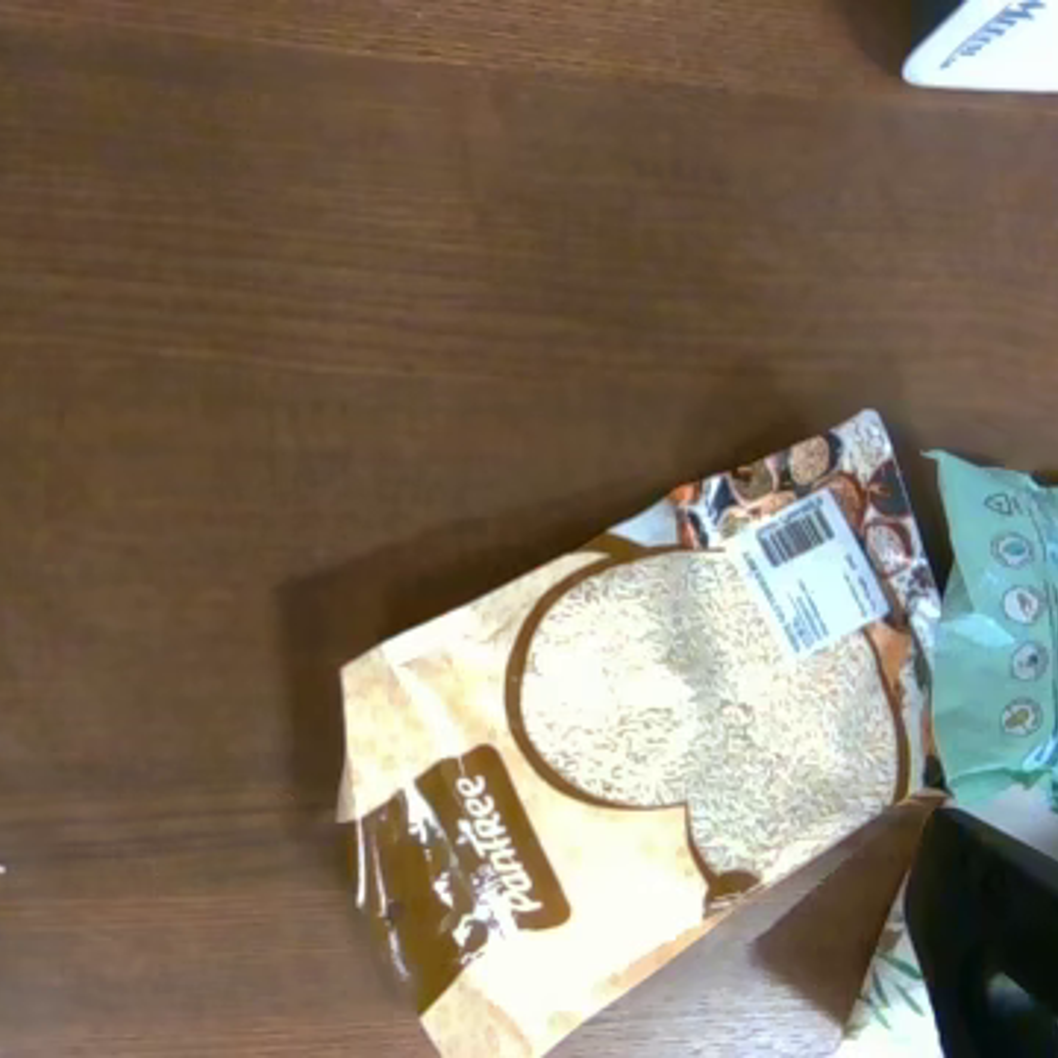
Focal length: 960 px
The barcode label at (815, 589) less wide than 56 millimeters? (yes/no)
yes
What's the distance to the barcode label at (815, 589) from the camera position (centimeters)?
33.2
